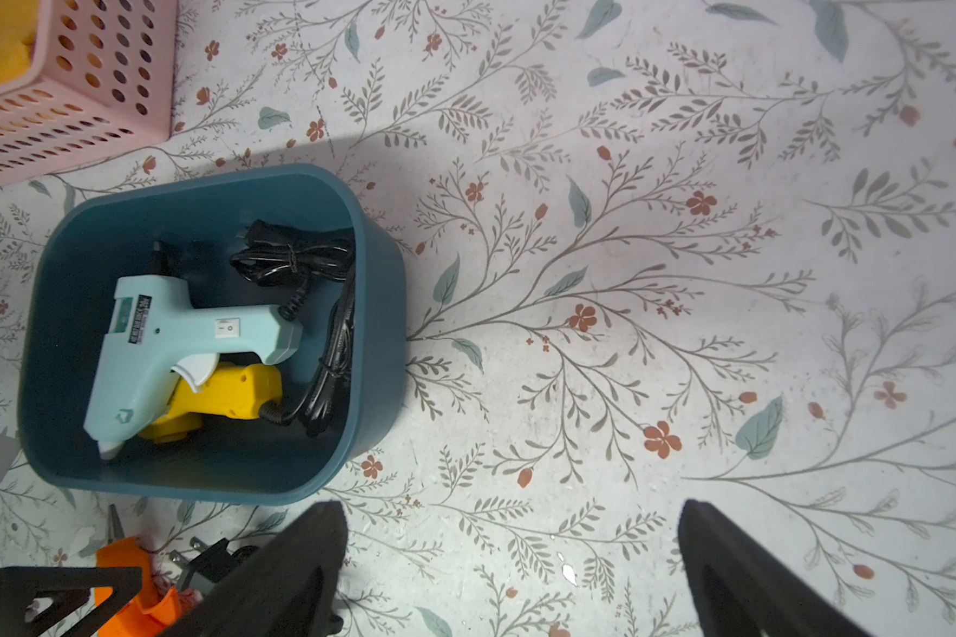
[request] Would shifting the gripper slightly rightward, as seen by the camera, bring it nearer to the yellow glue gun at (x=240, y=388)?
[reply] no
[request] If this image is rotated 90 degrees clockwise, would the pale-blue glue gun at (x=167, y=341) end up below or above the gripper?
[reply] above
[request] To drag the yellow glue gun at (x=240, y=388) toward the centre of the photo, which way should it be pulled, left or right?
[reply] right
